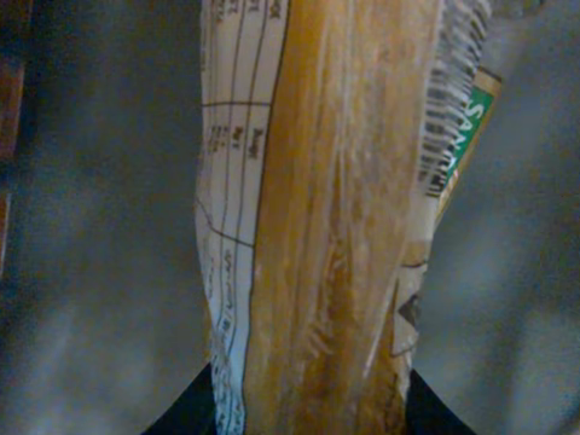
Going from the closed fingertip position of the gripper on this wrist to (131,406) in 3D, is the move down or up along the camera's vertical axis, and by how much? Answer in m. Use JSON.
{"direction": "down", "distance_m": 0.026}

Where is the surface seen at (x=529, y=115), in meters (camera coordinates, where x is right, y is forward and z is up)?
(0.059, 0.093, 0.025)

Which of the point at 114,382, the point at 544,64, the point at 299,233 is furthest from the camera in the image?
the point at 114,382

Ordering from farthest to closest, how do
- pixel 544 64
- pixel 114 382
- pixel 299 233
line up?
pixel 114 382
pixel 544 64
pixel 299 233

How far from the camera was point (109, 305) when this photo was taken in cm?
12.0

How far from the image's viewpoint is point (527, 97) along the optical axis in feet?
0.302

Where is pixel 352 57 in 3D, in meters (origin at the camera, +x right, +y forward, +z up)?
(0.009, 0.054, 0.022)

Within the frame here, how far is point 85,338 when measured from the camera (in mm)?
119

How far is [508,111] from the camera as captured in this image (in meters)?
0.093

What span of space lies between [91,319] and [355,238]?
3.83 inches

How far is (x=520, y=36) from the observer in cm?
8.9

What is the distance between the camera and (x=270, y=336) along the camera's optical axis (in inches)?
2.25

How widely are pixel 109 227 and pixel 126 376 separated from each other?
0.047m

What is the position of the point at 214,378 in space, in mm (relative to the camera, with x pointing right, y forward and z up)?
(-13, 69, -28)

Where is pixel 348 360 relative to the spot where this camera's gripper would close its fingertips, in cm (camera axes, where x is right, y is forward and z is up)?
(0.5, -3.9, 1.3)

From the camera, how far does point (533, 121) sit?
3.67 inches

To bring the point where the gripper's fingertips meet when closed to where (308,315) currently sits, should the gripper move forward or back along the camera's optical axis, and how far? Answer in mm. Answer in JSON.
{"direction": "back", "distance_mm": 39}

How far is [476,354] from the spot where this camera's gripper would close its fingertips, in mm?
51

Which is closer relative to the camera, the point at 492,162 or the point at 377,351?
the point at 377,351

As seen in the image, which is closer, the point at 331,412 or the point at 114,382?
the point at 331,412

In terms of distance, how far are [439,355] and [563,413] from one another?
0.129 ft

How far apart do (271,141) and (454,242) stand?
6.7cm

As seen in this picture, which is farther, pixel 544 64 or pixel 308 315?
pixel 544 64

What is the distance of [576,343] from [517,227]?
0.038m

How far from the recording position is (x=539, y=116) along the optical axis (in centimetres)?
9.3

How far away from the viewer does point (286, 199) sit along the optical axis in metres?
0.056

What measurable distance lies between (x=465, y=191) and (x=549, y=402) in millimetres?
67
